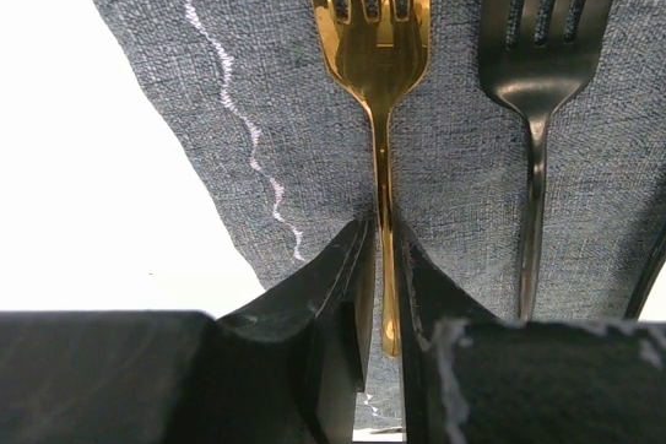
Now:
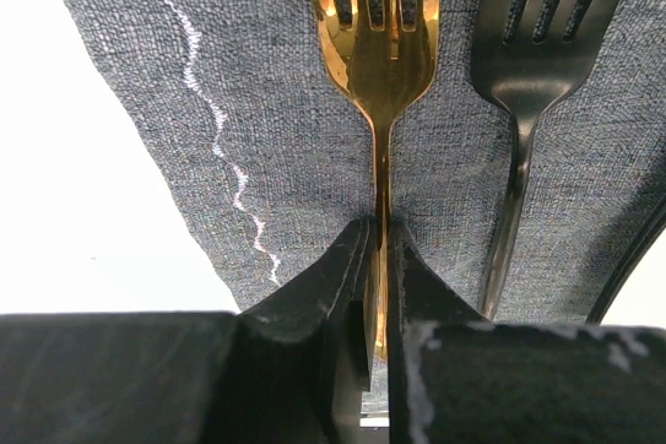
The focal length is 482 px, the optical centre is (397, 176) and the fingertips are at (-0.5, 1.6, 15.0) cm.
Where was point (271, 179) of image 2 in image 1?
[305, 189]
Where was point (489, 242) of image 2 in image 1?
[517, 244]
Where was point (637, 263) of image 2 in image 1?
out of view
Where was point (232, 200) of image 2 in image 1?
[271, 211]
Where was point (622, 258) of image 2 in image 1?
[650, 254]
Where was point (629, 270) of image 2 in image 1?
[660, 266]
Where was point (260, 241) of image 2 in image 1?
[299, 250]
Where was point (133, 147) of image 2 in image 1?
[181, 164]
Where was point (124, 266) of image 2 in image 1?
[179, 280]
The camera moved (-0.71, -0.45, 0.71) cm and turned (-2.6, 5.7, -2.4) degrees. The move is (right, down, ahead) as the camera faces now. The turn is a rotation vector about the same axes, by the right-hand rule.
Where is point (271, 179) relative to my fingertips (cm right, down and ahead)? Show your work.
In image 1: (305, 189)
Lens distortion: small
With the camera's turn undone = (305, 189) rotated by (2.6, -5.7, 2.4) degrees = (254, 162)
Parallax in x = 254 - 271 = -17 px
Pixels from centre = 254 - 397 = -143 px
Depth = (focal length * move right - pixels from centre * move ahead) / parallax = (482 * (-0.71) - (-143) * 0.71) / (-17) = (-342.22 - (-101.53)) / (-17) = -240.69 / (-17) = 14.2 cm
Right of the camera = (x - centre x) * depth / focal length = (271 - 397) * 14.2 / 482 = -3.7 cm
Down from the camera = (y - centre y) * depth / focal length = (179 - 176) * 14.2 / 482 = 0.1 cm
Offset = (right, down, depth) - fingertips = (-3.7, 0.1, 14.2) - (-0.5, 1.6, 15.0) = (-3.2, -1.5, -0.8) cm
Is that point where the fingertips would close? maybe
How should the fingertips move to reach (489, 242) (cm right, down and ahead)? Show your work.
In image 1: (517, 244)
Lens distortion: small
With the camera's turn undone = (517, 244) rotated by (2.6, -5.7, 2.4) degrees = (464, 225)
Parallax in x = 464 - 489 = -25 px
Pixels from centre = 464 - 397 = 67 px
Depth = (focal length * move right - pixels from centre * move ahead) / parallax = (482 * (-0.71) - 67 * 0.71) / (-25) = (-342.22 - 47.57) / (-25) = -389.79 / (-25) = 15.6 cm
Right of the camera = (x - centre x) * depth / focal length = (489 - 397) * 15.6 / 482 = 3.0 cm
Down from the camera = (y - centre y) * depth / focal length = (242 - 176) * 15.6 / 482 = 2.1 cm
Offset = (right, down, depth) - fingertips = (3.0, 2.1, 15.6) - (-0.5, 1.6, 15.0) = (3.5, 0.5, 0.6) cm
Is that point where the fingertips would close? maybe
